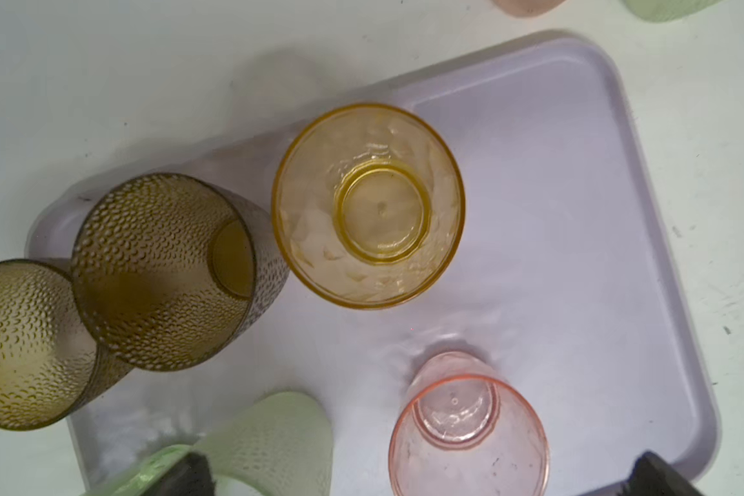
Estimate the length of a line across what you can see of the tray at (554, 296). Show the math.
True size ≈ 38.5 cm
Edges: (71, 431), (667, 246)
Apparent size = √((667 - 71)² + (431 - 246)²) = 624 px
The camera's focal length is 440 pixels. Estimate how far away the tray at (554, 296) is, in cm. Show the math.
Distance from the camera = focal length × true size / apparent size = 440 × 38.5 / 624 = 27.1 cm
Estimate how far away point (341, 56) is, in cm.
28.1
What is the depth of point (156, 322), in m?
0.21
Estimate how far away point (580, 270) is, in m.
0.28
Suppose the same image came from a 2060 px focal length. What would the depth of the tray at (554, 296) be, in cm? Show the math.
Distance from the camera = focal length × true size / apparent size = 2060 × 38.5 / 624 = 127.1 cm
